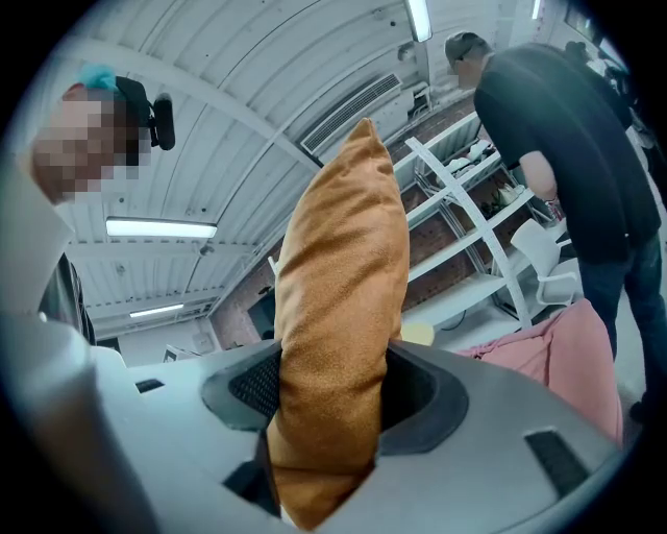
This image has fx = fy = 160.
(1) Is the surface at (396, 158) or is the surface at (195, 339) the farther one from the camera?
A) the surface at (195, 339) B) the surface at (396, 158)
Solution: A)
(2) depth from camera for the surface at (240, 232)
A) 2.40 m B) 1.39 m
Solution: A)
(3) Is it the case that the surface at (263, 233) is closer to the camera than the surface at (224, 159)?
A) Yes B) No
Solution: B)
